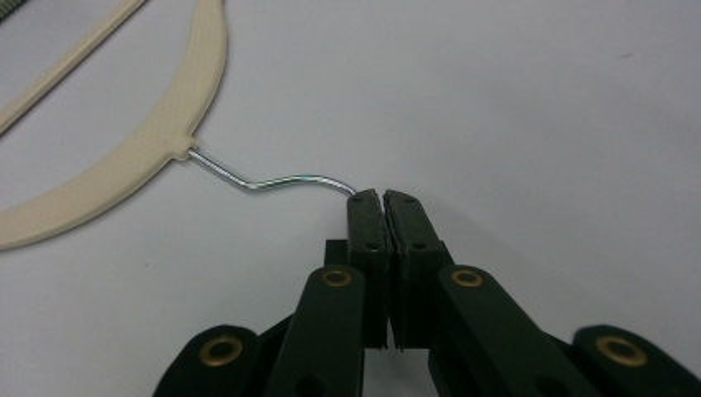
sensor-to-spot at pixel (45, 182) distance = 0.124 meters
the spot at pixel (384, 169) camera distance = 0.120 meters
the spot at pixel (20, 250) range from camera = 0.114 meters
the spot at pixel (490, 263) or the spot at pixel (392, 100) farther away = the spot at pixel (392, 100)
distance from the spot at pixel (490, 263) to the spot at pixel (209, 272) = 0.084 meters
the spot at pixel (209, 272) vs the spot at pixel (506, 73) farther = the spot at pixel (506, 73)
